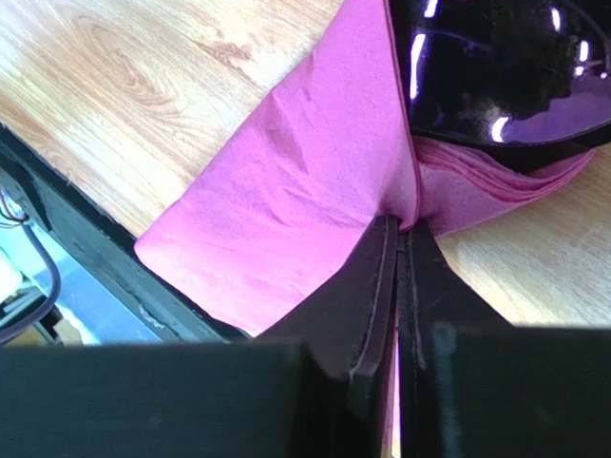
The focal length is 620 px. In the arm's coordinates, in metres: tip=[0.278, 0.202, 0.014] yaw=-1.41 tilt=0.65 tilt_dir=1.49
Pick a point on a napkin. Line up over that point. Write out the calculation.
Napkin: pixel (296, 178)
Where the gripper would land: (406, 219)
Error right in the image ≈ -0.025 m
Error up in the image ≈ 0.008 m
Image right, in the arm's axes = (cos(yaw), sin(yaw)) = (cos(-1.41), sin(-1.41)) = (0.160, -0.987)
Image up, in the arm's axes = (-sin(yaw), cos(yaw)) = (0.987, 0.160)
Move = error right * image right + error up * image up = -0.025 * (0.160, -0.987) + 0.008 * (0.987, 0.160) = (0.004, 0.026) m
Target = tip + move = (0.278, 0.202) + (0.004, 0.026) = (0.282, 0.228) m
Distance to move = sqrt(0.004^2 + 0.026^2) = 0.026 m
Lined up to begin with (within 0.02 m)? 0.026 >= 0.02, so no
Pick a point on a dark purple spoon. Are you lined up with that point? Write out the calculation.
Dark purple spoon: pixel (532, 21)
Where the gripper would land: (406, 219)
Error right in the image ≈ 0.029 m
Error up in the image ≈ 0.069 m
Image right, in the arm's axes = (cos(yaw), sin(yaw)) = (cos(-1.41), sin(-1.41)) = (0.160, -0.987)
Image up, in the arm's axes = (-sin(yaw), cos(yaw)) = (0.987, 0.160)
Move = error right * image right + error up * image up = 0.029 * (0.160, -0.987) + 0.069 * (0.987, 0.160) = (0.073, -0.018) m
Target = tip + move = (0.278, 0.202) + (0.073, -0.018) = (0.351, 0.184) m
Distance to move = sqrt(0.073^2 + (-0.018)^2) = 0.075 m
Lined up (within 0.02 m)? 0.075 >= 0.02, so no
